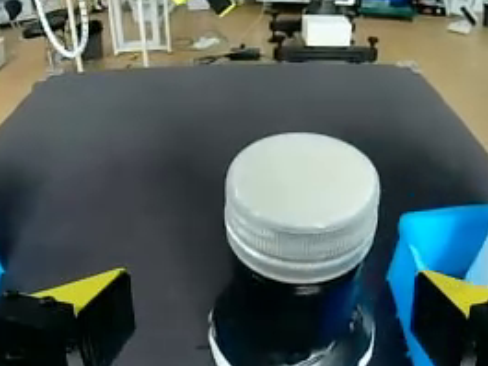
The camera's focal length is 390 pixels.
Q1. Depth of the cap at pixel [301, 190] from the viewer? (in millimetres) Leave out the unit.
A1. 92

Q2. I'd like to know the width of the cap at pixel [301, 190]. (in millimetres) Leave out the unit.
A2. 37

